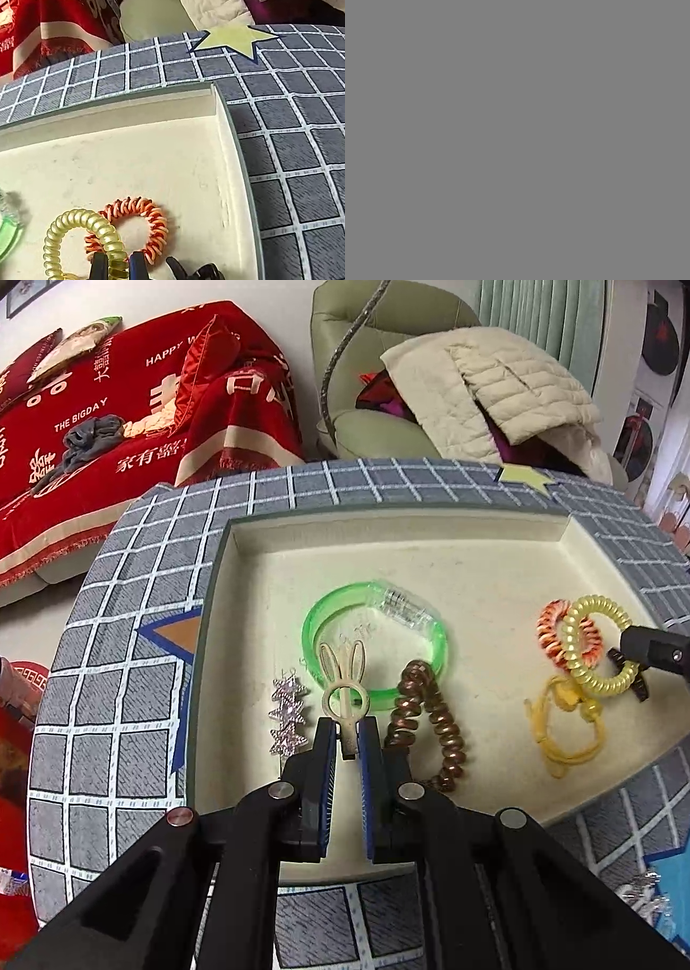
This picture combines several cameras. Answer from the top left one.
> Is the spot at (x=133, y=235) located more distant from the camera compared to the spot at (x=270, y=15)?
nope
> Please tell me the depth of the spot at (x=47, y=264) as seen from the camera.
About 12.4 cm from the camera.
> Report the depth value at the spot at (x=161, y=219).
16.4 cm from the camera.
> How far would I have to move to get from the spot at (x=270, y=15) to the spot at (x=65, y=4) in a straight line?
roughly 57.5 cm
